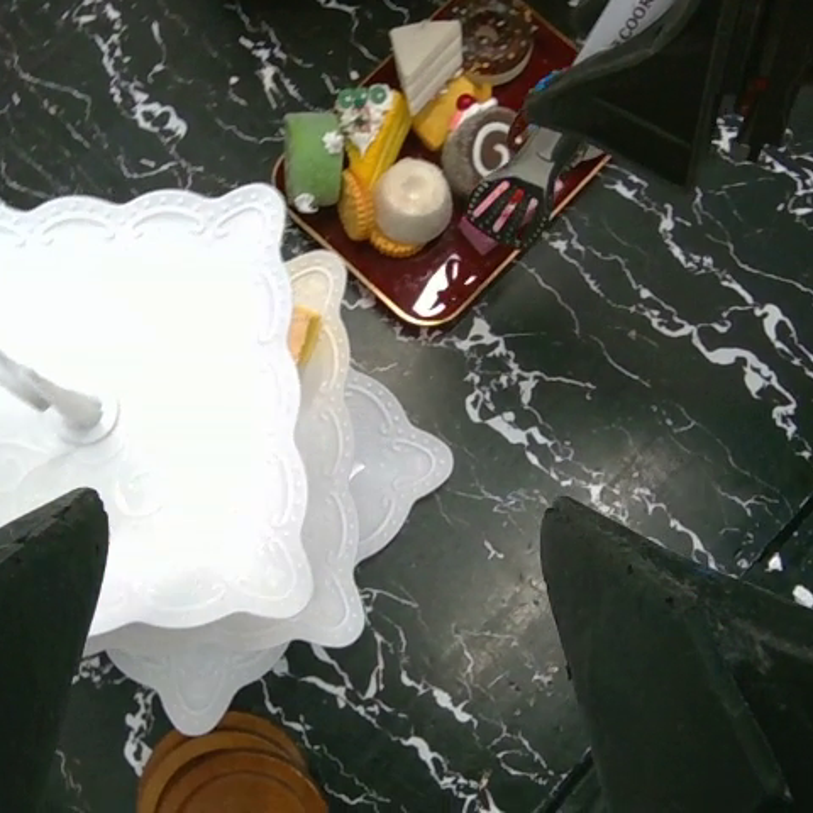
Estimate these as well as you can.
<question>If the robot turned its wrist camera as little as possible so that the brown saucer @ (248, 779) just slipped out of view, would it turn right or left?
A: right
B: left</question>
<answer>A</answer>
<question>If this photo were rotated 180 degrees, would the brown saucer @ (248, 779) end up right of centre?
A: yes
B: no</question>
<answer>A</answer>
